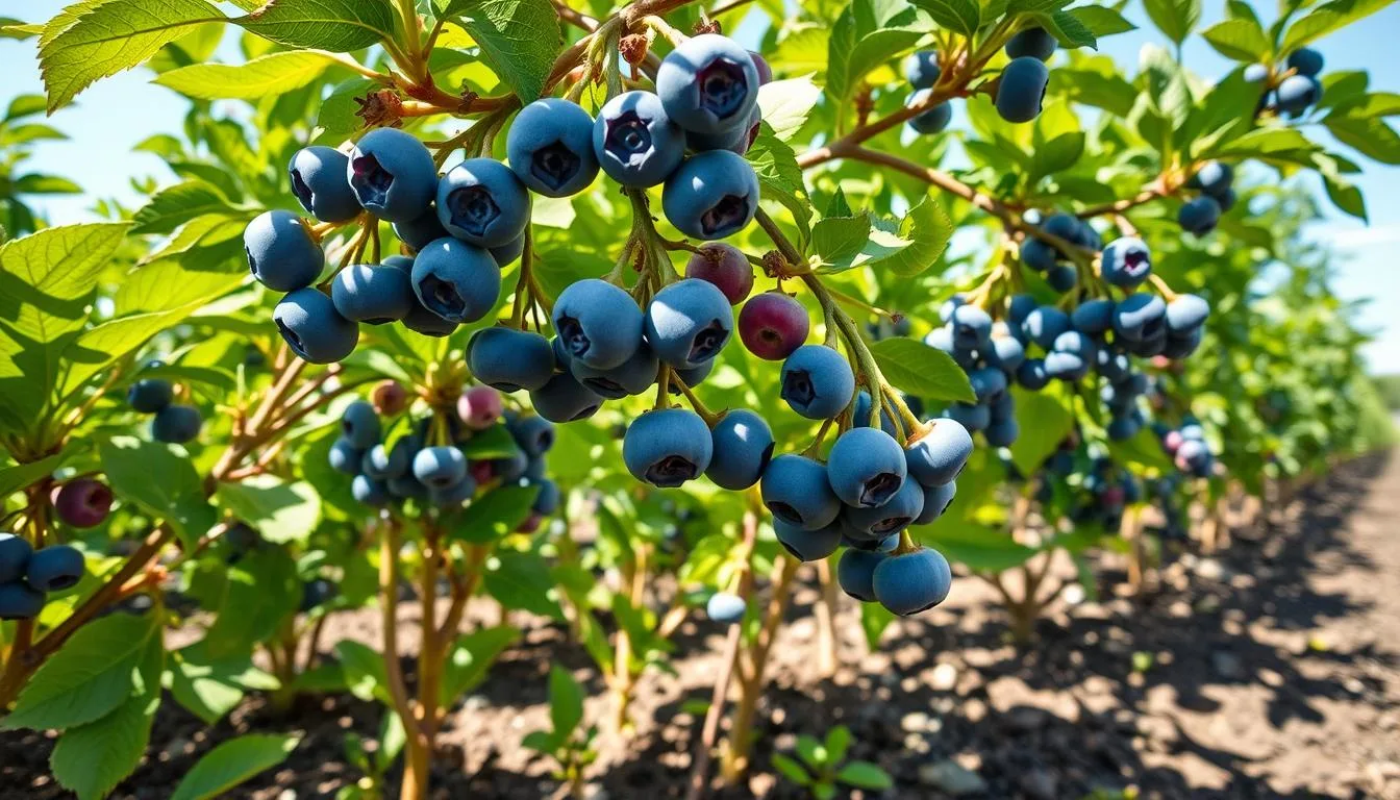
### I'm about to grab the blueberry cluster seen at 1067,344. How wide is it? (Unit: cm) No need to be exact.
6 cm.

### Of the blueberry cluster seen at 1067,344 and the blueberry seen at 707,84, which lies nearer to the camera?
The blueberry.

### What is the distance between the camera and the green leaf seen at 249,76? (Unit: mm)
170 mm.

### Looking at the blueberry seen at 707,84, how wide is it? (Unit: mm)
14 mm.

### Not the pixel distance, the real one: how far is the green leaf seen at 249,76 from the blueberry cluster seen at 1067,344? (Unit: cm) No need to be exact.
22 cm.

